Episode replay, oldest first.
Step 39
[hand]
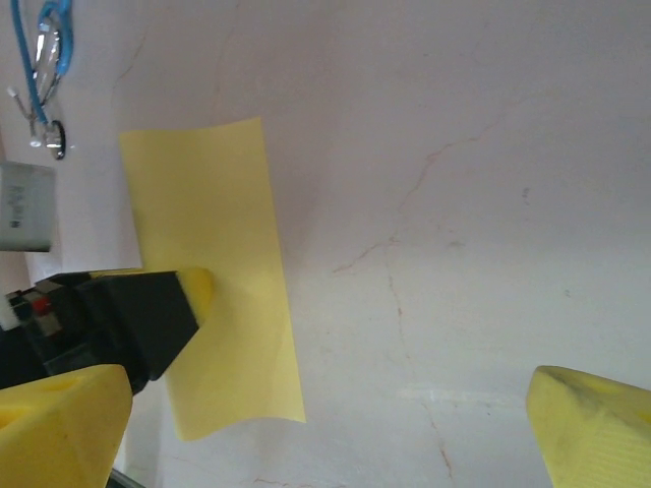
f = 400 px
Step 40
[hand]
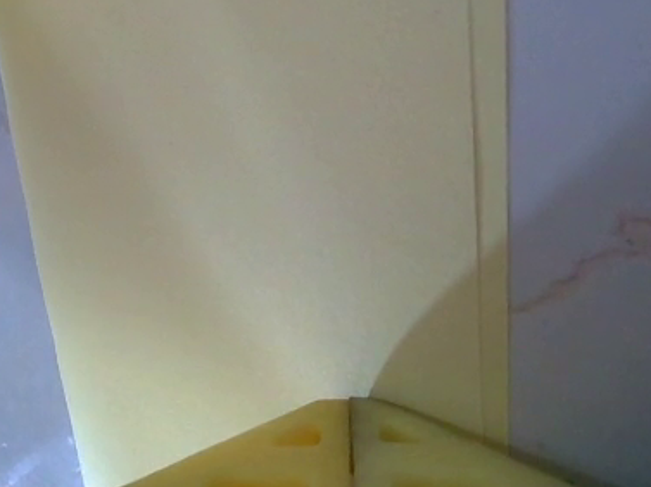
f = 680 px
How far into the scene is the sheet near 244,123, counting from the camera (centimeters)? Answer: approx. 8.9 centimetres
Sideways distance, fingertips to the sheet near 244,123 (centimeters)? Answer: left: 1.4 centimetres
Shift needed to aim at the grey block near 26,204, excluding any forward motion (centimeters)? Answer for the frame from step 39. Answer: left: 14.3 centimetres; up: 0.5 centimetres
